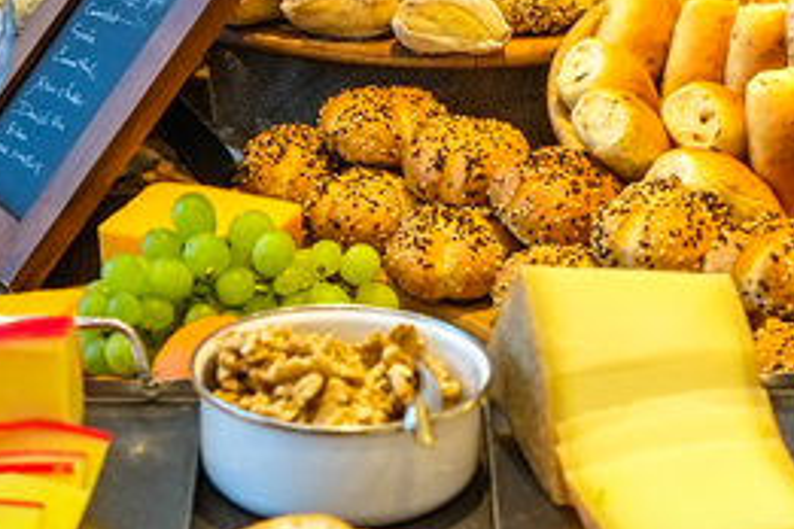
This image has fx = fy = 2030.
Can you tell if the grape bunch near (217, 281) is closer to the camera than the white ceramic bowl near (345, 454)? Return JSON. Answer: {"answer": false}
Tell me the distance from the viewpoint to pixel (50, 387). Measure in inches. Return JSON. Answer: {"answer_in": 32.1}
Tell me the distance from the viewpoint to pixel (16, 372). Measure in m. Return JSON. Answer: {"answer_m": 0.810}
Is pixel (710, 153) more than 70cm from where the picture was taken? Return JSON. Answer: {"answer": true}
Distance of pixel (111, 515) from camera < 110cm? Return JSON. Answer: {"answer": true}
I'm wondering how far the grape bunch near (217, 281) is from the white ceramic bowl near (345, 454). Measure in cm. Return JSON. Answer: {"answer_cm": 30.3}
